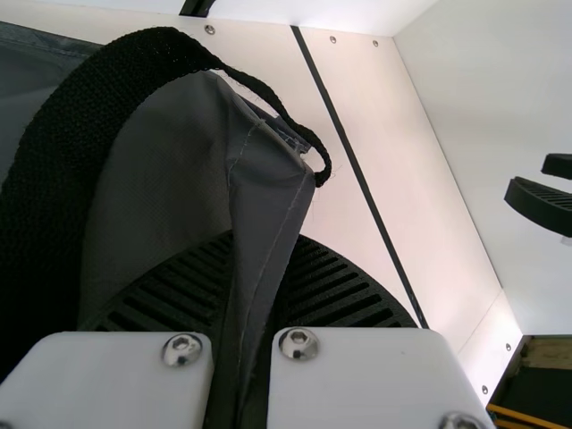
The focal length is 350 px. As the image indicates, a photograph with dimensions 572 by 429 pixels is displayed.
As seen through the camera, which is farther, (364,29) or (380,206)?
(364,29)

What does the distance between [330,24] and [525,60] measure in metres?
0.339

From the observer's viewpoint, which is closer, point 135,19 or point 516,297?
point 135,19

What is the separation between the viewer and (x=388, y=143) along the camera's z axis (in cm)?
62.1

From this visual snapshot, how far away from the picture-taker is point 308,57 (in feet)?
1.808

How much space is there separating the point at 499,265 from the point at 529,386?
158.8cm

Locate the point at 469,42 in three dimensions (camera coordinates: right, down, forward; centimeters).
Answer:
(34.3, -31.1, 64.5)

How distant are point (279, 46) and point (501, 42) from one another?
404 mm

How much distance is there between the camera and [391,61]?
0.709 m

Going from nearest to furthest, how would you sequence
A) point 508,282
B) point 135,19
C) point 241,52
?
point 135,19, point 241,52, point 508,282

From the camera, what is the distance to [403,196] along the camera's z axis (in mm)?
606

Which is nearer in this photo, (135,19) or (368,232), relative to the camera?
(135,19)

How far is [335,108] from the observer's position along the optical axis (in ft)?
1.826

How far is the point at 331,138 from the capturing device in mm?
529

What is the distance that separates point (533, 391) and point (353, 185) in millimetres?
1960

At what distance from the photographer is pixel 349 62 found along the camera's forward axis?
618 mm

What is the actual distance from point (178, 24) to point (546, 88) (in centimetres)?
59.1

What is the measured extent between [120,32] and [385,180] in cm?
43.1

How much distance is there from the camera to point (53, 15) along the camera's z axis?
0.334 meters

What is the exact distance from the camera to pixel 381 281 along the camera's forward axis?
51.5cm

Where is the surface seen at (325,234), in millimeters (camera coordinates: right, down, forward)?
(53, 34, 471)

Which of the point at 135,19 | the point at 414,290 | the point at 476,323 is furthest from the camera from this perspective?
the point at 476,323

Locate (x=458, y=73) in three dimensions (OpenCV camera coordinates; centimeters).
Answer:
(33.6, -26.3, 67.1)
